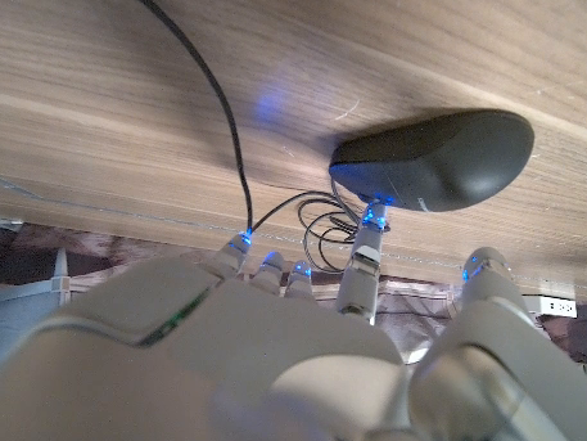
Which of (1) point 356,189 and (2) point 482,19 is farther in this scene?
(1) point 356,189

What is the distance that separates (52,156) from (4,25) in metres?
0.157

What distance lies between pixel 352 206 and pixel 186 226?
0.301 m

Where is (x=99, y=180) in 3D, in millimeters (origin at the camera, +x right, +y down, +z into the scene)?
(-186, -35, 311)

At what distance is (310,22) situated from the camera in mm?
100

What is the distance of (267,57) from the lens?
11.8cm

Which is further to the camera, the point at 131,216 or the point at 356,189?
the point at 131,216

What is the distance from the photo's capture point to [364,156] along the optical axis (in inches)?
5.57

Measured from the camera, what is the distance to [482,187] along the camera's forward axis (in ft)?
0.411

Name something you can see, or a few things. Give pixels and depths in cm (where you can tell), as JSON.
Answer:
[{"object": "mouse", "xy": [434, 160], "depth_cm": 12.2}, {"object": "cable", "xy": [213, 86]}]

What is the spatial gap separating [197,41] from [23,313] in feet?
2.220

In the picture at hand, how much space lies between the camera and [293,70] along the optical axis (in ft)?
0.398

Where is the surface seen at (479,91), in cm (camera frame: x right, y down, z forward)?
(7.8, -4.9, 11.0)

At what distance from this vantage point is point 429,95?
11.8 cm

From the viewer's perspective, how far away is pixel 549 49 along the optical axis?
3.44 inches

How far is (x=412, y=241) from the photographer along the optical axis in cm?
35.7

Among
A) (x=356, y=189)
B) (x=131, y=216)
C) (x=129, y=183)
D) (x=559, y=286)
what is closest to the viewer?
(x=356, y=189)

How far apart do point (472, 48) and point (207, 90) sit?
0.378ft
